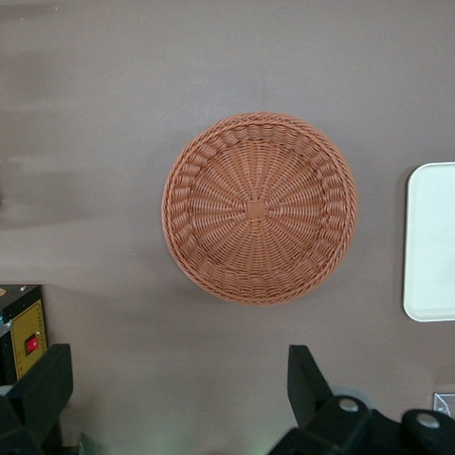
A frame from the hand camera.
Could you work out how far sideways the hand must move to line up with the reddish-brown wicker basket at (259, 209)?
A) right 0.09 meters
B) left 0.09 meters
A
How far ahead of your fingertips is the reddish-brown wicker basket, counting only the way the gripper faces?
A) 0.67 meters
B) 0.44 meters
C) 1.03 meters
B
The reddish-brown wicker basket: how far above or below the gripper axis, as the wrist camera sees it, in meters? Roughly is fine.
up 0.02 meters
